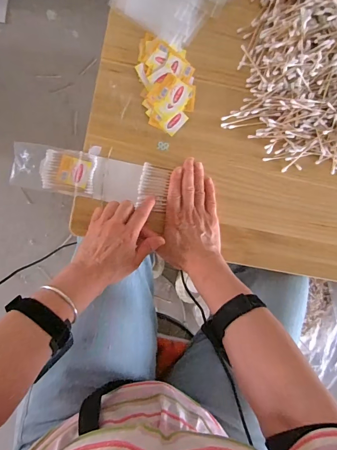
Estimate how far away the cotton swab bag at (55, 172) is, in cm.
47.5
